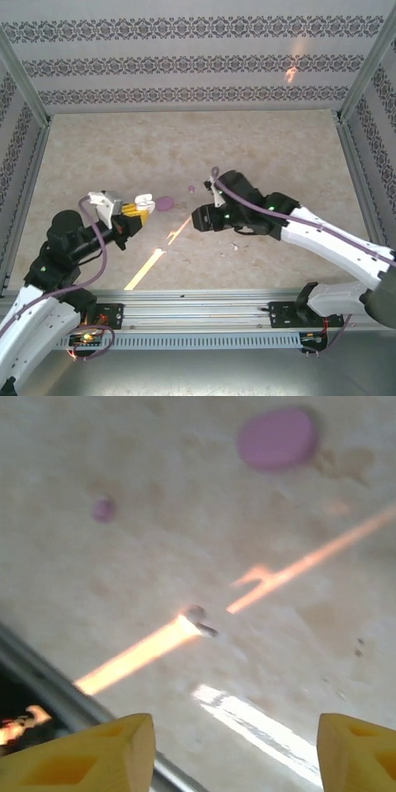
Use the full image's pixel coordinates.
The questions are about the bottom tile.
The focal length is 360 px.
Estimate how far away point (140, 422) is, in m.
0.36
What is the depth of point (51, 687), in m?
0.38
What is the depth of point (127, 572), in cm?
34.5
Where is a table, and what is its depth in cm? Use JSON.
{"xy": [371, 602], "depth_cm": 24.8}
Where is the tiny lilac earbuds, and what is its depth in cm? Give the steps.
Pixel: (104, 509)
Opposite edges: (103, 498), (103, 523)
Span in pixels = 523 - 498 = 25 px
Physical span: about 2.4 cm
Distance from the camera = focal length * physical span / span in pixels = 360 * 2.4 / 25 = 34.6 cm
